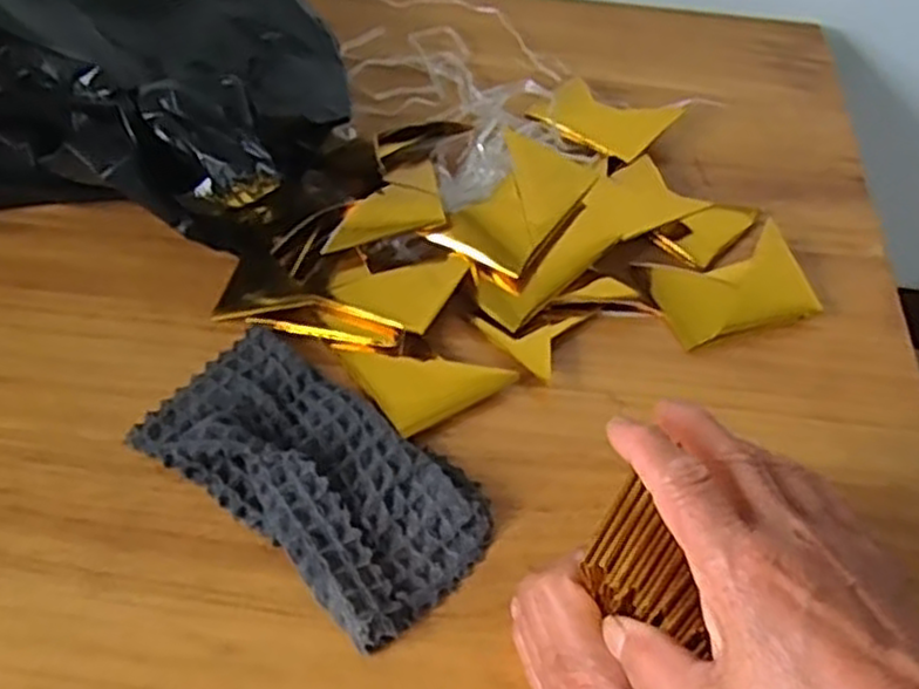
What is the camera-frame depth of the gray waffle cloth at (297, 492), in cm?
44.5
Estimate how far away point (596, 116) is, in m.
0.632
